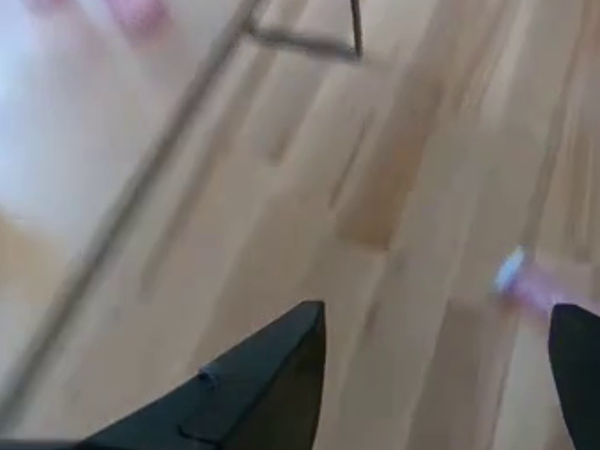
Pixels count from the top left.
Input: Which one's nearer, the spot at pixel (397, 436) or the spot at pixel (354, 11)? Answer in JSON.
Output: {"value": "spot at pixel (397, 436)"}
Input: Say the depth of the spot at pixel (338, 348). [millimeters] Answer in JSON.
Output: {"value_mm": 333}
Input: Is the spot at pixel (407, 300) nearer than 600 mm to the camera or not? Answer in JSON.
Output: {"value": true}
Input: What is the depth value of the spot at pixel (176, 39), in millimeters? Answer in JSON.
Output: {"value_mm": 264}
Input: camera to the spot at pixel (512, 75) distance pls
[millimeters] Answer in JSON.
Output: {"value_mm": 406}
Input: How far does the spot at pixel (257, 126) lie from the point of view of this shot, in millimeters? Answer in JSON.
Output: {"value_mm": 424}
